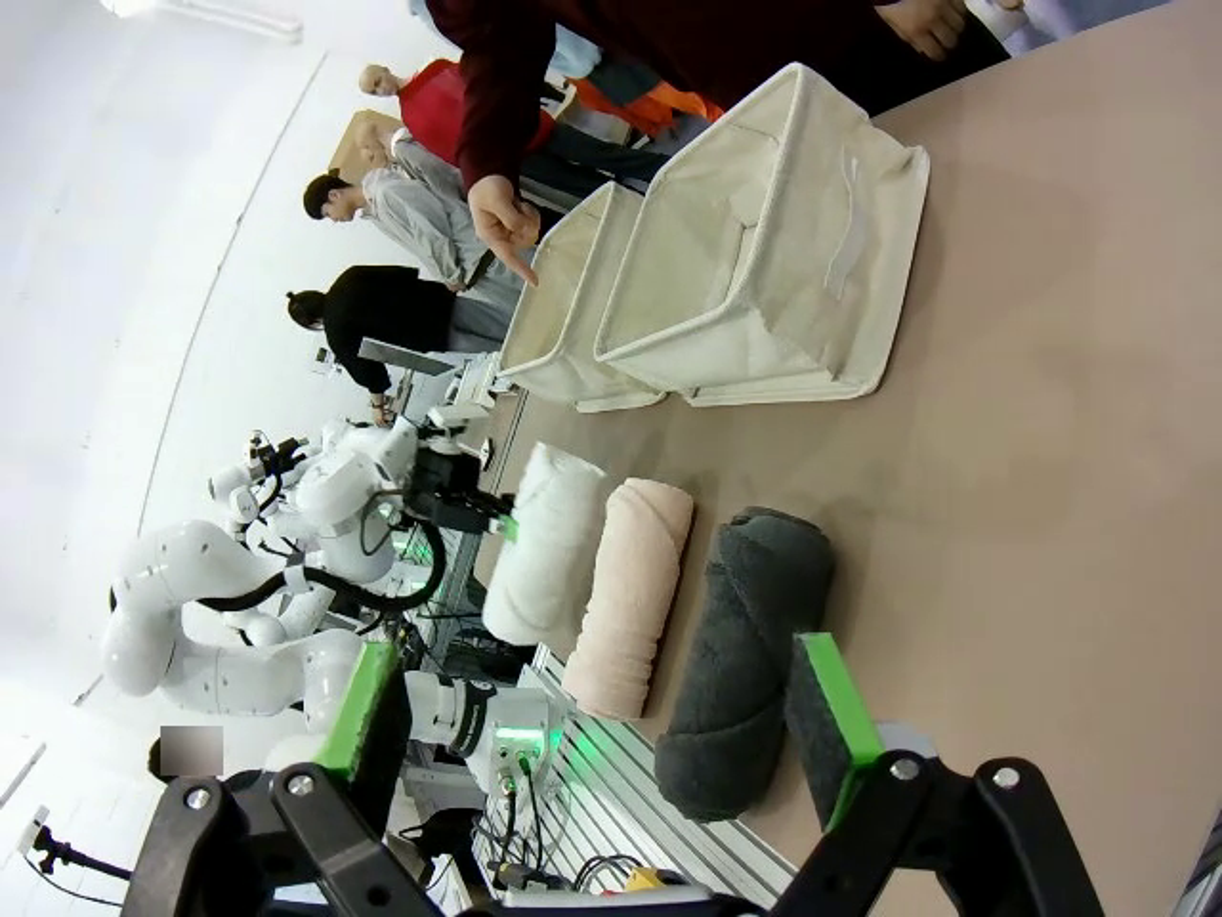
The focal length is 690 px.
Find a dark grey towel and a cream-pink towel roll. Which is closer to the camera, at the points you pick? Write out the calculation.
Dark grey towel: at (770, 568), depth ≈ 41.9 cm
Cream-pink towel roll: at (608, 669), depth ≈ 58.7 cm
Compare the depths: 41.9 < 58.7
Closer: dark grey towel
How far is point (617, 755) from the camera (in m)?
0.887
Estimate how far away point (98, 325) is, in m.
3.695
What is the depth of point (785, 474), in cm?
53.6
